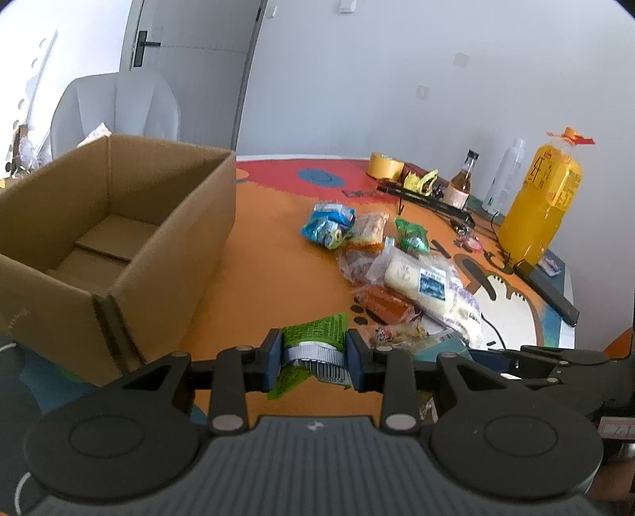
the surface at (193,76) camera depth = 58.6 inches
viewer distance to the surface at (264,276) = 11.2 inches
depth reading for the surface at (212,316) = 9.0 inches
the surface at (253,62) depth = 64.3 inches
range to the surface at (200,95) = 63.3 inches
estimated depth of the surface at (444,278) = 11.0 inches
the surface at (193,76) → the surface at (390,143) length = 53.8 inches
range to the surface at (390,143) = 41.9 inches
